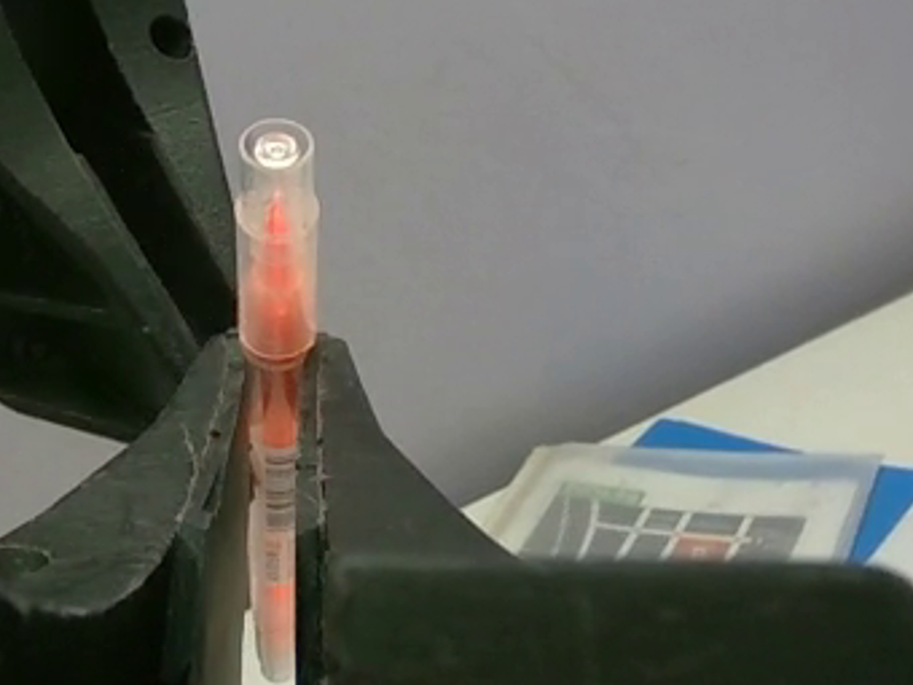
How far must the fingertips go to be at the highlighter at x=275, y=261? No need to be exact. Close to 3 cm.
